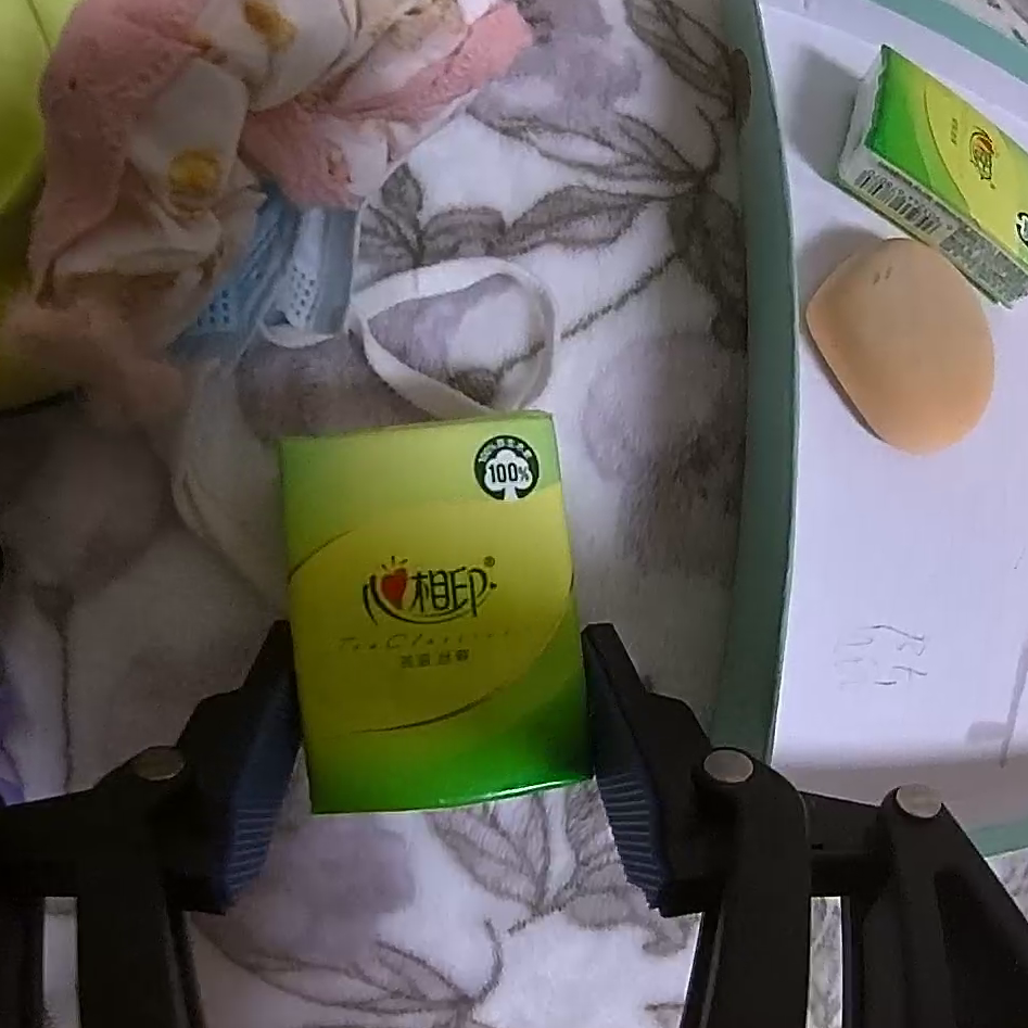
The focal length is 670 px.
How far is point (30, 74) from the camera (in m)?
0.087
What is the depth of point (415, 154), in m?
0.143
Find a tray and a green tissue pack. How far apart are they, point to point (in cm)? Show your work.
Tray: pixel (975, 619), depth: about 11.7 cm
Green tissue pack: pixel (432, 566), depth: about 10.2 cm
Difference across the image: about 13.0 cm
Depth difference = 11.7 - 10.2 = 1.5 cm
Total distance = sqrt(difference across the image^2 + depth difference^2) = sqrt(13.0^2 + 1.5^2) = 13.1 cm
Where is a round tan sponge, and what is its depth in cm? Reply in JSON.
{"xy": [897, 320], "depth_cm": 11.5}
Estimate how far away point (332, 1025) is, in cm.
10.5
